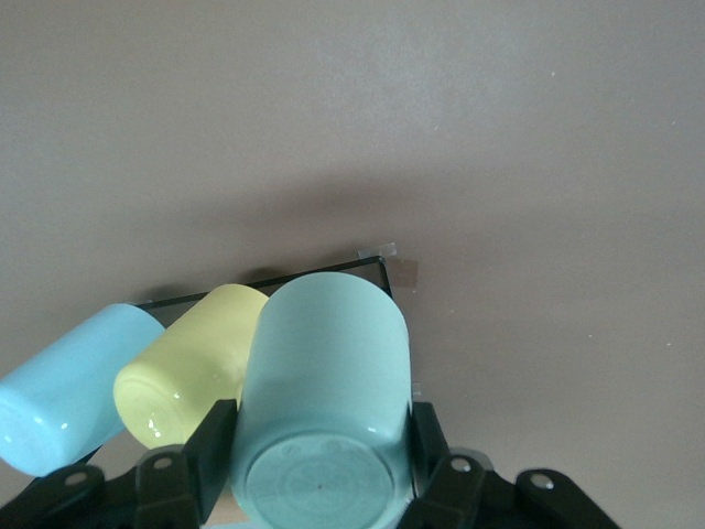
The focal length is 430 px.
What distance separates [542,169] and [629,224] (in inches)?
3.32

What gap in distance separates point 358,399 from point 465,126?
244 mm

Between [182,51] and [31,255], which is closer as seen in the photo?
[182,51]

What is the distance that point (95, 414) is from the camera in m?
0.218

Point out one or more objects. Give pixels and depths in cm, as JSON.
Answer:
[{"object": "pale mint-green cup", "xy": [322, 364], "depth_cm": 14.4}, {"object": "yellow cup", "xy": [185, 369], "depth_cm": 20.1}, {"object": "light blue cup", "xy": [64, 388], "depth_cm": 21.3}]

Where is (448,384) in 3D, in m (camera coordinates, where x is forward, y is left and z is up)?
(0.377, -0.083, -0.104)

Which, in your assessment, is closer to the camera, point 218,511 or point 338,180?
point 218,511

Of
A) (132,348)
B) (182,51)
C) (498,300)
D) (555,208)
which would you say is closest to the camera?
(132,348)

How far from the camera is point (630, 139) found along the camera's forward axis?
31.2 centimetres

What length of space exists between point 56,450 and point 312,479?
0.155 meters

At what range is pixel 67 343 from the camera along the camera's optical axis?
23.4cm

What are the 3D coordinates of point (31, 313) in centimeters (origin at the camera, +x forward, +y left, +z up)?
(36.8, 28.3, -4.1)

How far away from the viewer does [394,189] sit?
0.328 metres

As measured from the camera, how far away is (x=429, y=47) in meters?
0.299

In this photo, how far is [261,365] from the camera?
0.153 m

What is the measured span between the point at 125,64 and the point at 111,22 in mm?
28

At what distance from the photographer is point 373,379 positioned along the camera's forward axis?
0.476 feet

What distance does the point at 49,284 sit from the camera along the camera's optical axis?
36.0 cm
